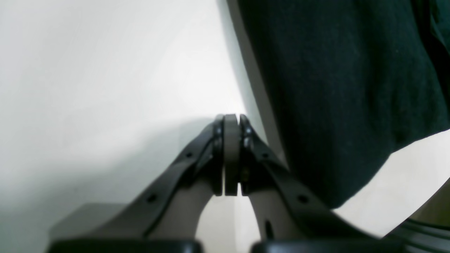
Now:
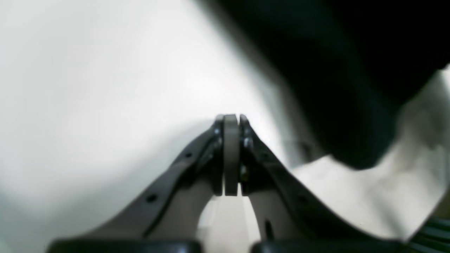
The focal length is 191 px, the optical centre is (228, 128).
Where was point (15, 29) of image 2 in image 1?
out of view
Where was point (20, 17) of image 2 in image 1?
out of view
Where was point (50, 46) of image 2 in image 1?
out of view
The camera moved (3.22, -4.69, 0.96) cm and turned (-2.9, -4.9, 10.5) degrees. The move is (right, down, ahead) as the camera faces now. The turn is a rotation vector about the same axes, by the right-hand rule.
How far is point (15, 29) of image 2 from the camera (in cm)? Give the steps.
In image 1: out of view, so can't triangulate
Estimated depth ≈ 10.2 cm
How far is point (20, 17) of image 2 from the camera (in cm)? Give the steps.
In image 1: out of view, so can't triangulate
Estimated depth ≈ 10.3 cm
